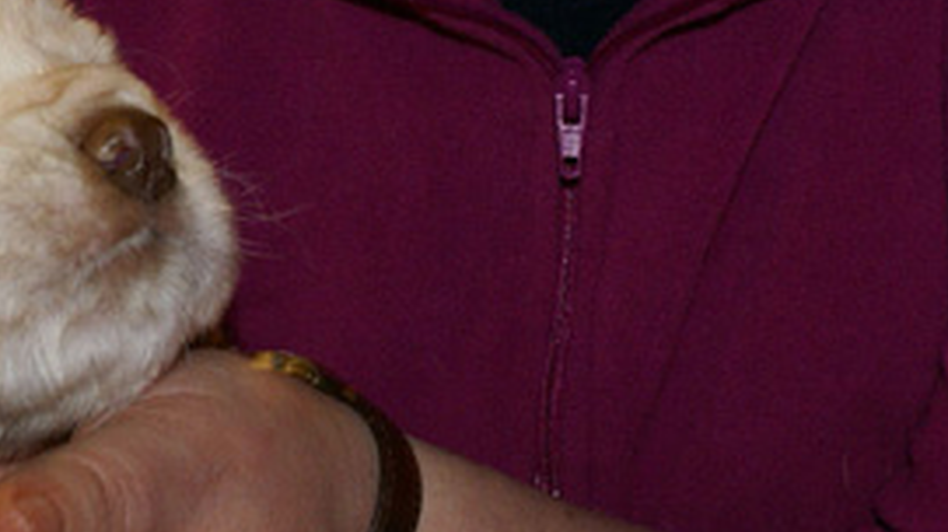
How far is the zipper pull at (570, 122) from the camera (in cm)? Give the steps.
Endpoints: (569, 57), (569, 187)
Actual span ≈ 2.9 cm
Span in the image = 187 − 57 = 130 px
Focal length ≈ 3260 px
Distance from the camera = focal length × actual span / span in the image = 3260 × 2.9 / 130 = 72.7 cm
